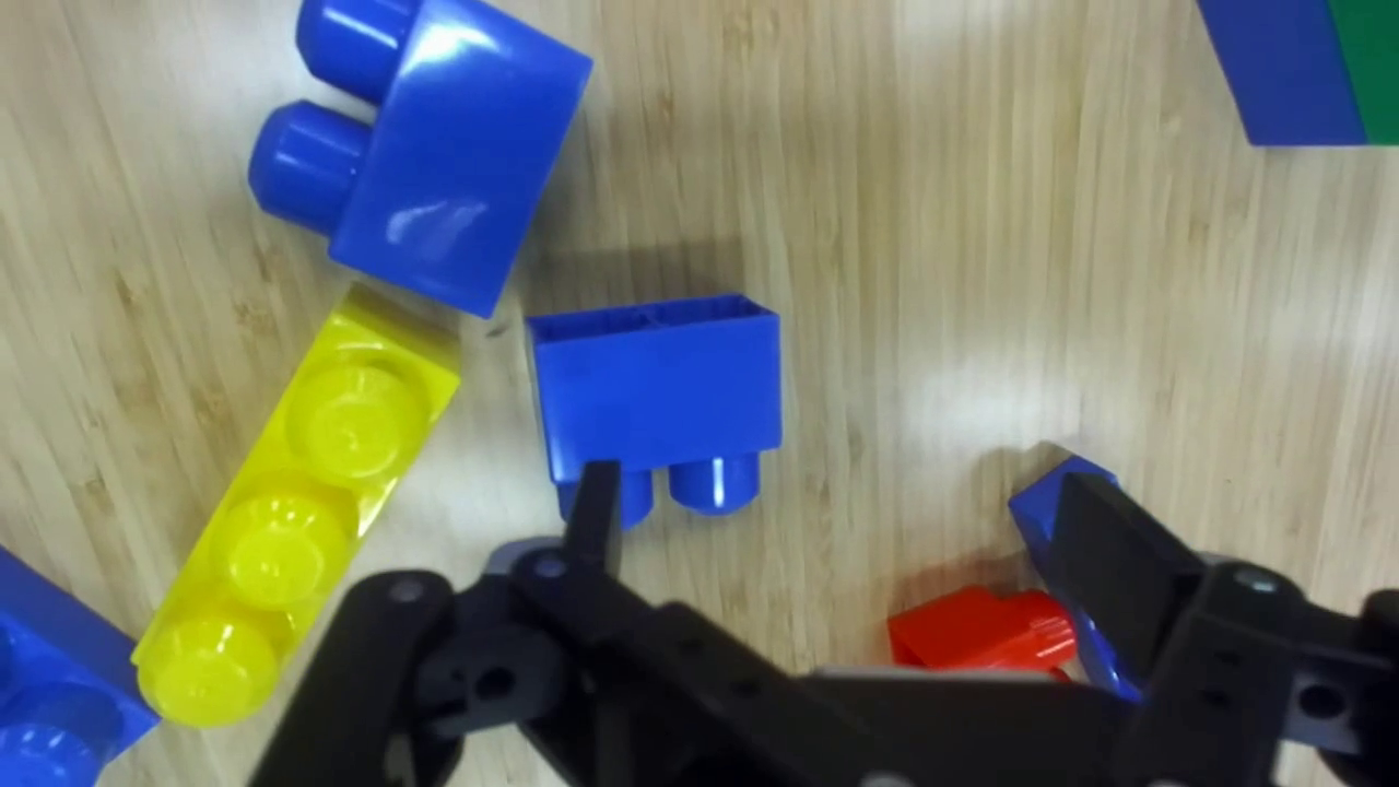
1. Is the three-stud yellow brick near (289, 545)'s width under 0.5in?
No.
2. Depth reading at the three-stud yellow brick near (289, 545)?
The three-stud yellow brick near (289, 545) sits 6.5in from the camera.
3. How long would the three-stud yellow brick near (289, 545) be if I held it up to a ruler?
The estimate for the length of the three-stud yellow brick near (289, 545) is 3.8in.
